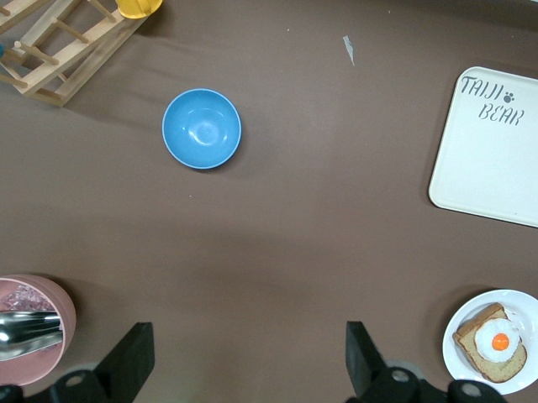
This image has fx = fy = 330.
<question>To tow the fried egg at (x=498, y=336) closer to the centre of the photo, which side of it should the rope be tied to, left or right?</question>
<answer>Left</answer>
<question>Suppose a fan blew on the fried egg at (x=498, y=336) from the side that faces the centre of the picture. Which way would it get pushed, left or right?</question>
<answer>Right</answer>
